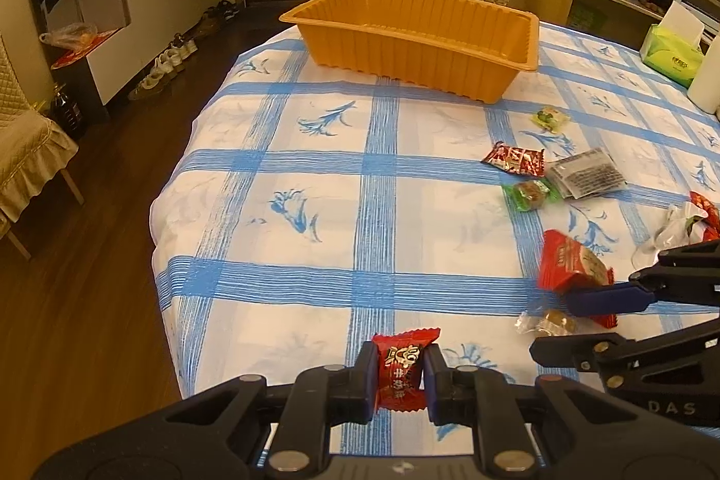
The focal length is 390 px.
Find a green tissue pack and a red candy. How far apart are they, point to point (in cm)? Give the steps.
Green tissue pack: pixel (665, 51), depth: about 53.2 cm
Red candy: pixel (399, 353), depth: about 14.1 cm
Difference in the image plane: about 66.8 cm
Depth difference = 53.2 - 14.1 = 39.1 cm
Total distance = sqrt(difference in the image plane^2 + depth difference^2) = sqrt(66.8^2 + 39.1^2) = 77.4 cm
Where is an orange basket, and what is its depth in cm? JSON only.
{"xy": [482, 41], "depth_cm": 46.6}
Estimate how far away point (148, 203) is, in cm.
123.2
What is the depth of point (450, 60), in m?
0.338
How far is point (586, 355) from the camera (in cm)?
17.3
